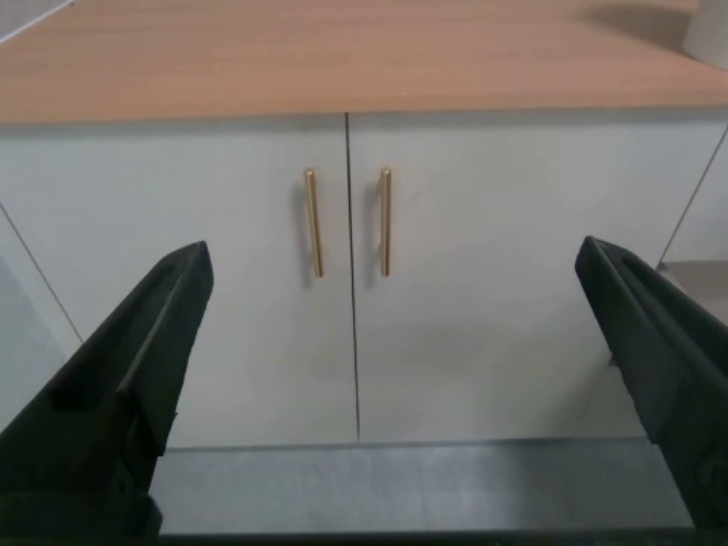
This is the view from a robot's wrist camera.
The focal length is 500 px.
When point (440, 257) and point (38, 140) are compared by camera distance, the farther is point (440, 257).
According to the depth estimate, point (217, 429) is 91.3 centimeters from the camera.
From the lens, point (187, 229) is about 59.6 centimeters away.
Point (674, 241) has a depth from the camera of 62.4 centimeters.
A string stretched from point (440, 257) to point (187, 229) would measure 31.4 centimeters.
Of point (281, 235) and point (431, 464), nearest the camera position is point (281, 235).
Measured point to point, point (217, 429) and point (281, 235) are 48.9 centimeters apart.
